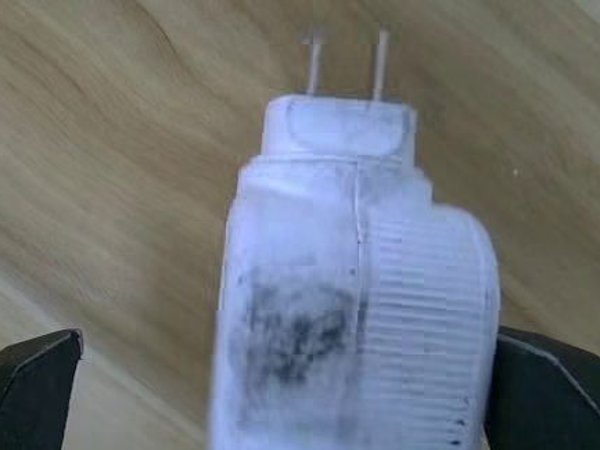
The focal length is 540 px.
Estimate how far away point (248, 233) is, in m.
0.09
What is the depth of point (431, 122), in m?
0.13
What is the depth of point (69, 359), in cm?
9.7
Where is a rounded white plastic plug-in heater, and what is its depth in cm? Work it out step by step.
Location: (341, 357)
Edge pixels: (224, 254), (497, 275)
Size in pixels = √((497 - 224)² + (275 - 254)²) = 274 px
Real size ≈ 4.6 cm
Depth = focal length · real size / size in pixels = 540 · 4.6 / 274 = 9.1 cm
